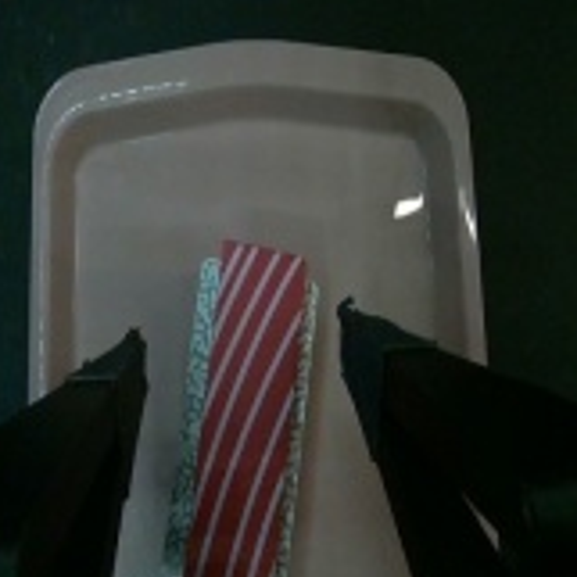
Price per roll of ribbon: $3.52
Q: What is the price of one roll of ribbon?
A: One roll of ribbon costs $3.52.
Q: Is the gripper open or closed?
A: open
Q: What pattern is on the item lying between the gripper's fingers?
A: diagonal light stripes
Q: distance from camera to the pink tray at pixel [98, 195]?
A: 17.4 centimetres
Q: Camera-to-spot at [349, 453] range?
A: 18.0 centimetres
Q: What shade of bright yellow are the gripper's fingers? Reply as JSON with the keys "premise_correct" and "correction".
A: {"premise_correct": false, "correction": "The gripper's fingers are black, not bright yellow."}
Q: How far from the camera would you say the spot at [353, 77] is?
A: 17.9 centimetres
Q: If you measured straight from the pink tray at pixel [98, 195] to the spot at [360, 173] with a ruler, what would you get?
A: 8.4 centimetres
